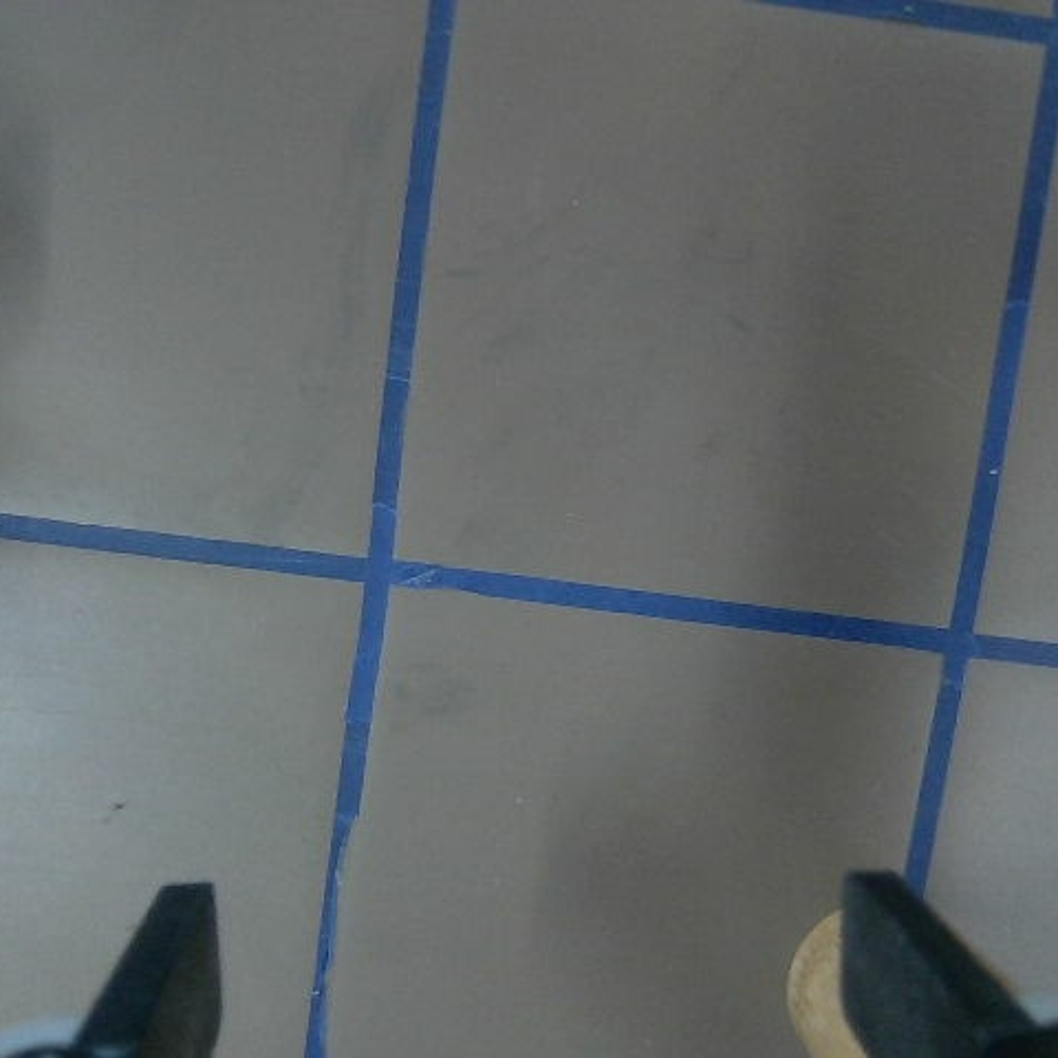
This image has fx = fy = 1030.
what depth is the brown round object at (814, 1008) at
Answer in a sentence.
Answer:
I'd say 38.1 cm.
